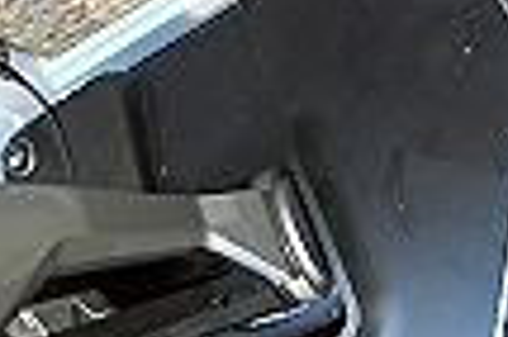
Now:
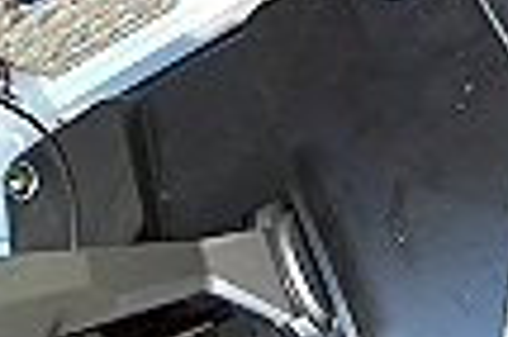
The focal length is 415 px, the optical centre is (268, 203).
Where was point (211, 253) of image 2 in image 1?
[208, 210]
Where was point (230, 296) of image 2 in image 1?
[228, 253]
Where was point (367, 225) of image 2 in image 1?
[365, 192]
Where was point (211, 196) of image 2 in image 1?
[209, 169]
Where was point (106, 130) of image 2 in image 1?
[104, 106]
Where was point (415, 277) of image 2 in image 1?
[412, 242]
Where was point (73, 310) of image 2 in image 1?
[70, 244]
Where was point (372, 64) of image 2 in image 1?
[370, 31]
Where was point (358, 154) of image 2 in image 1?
[356, 122]
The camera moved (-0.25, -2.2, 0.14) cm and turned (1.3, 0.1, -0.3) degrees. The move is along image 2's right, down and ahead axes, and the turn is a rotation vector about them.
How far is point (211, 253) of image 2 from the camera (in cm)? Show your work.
Match in image 1: (208, 210)
Lens distortion: small
Corrected for the turn = (208, 210) rotated by (-1.3, -0.1, 0.3) degrees = (207, 219)
Parallax in y = 219 - 253 = -34 px
Pixels from centre = 219 - 203 = 16 px
Depth = (focal length * move down - pixels from centre * move ahead) / parallax = (415 * (-2.2) - 16 * 0.14) / (-34) = (-913 - 2.24) / (-34) = -915.24 / (-34) = 26.9 cm
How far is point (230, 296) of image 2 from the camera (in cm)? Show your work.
Match in image 1: (228, 253)
Lens distortion: small
Corrected for the turn = (228, 253) rotated by (-1.3, -0.1, 0.3) degrees = (227, 262)
Parallax in y = 262 - 296 = -34 px
Pixels from centre = 262 - 203 = 59 px
Depth = (focal length * move down - pixels from centre * move ahead) / parallax = (415 * (-2.2) - 59 * 0.14) / (-34) = (-913 - 8.26) / (-34) = -921.26 / (-34) = 27.1 cm
